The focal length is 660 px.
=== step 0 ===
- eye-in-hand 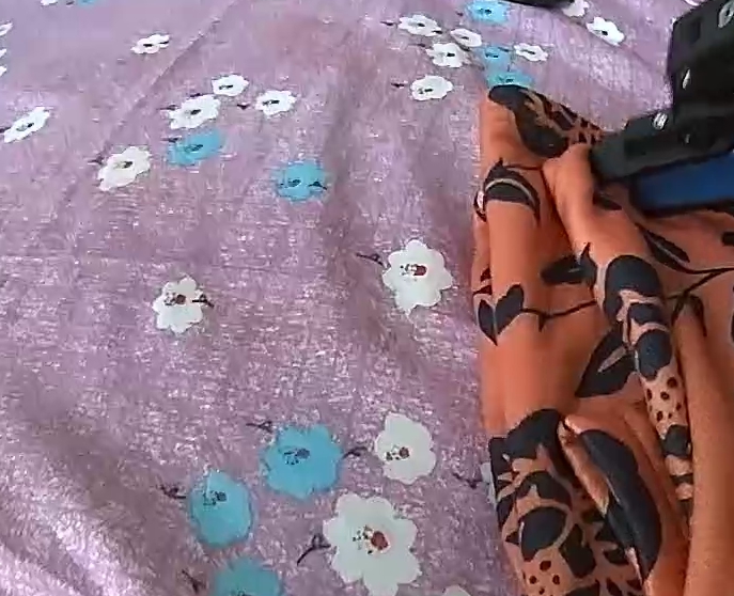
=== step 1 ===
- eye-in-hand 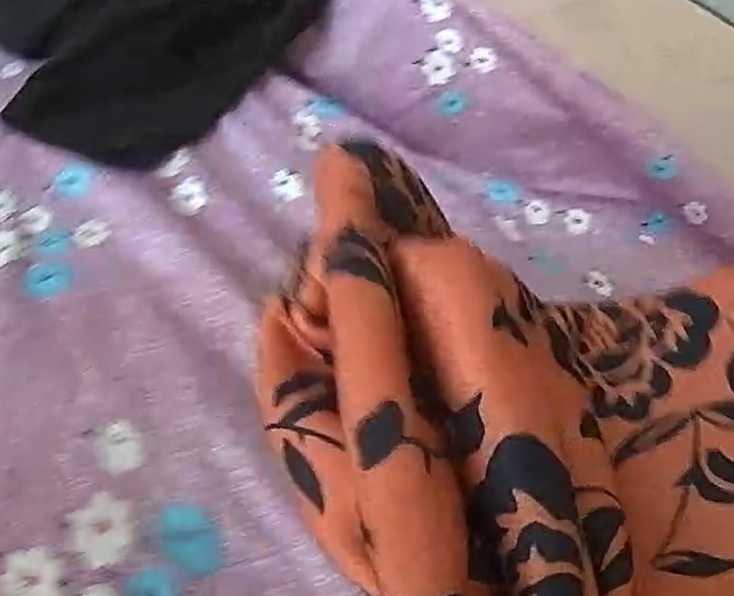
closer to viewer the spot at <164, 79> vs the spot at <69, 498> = the spot at <69, 498>
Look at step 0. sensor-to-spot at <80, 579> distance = 0.137m
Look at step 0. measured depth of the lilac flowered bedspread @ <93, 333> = 0.193m
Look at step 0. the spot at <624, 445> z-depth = 0.123m
